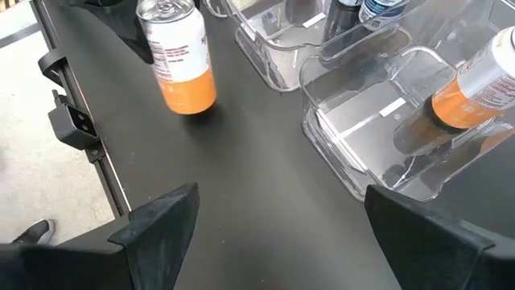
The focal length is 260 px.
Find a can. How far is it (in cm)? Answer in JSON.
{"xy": [170, 17], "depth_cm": 24.4}
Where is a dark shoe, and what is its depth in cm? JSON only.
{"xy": [38, 234], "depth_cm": 115.2}
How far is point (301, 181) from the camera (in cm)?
33.2
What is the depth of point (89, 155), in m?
0.364
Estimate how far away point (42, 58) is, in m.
0.418
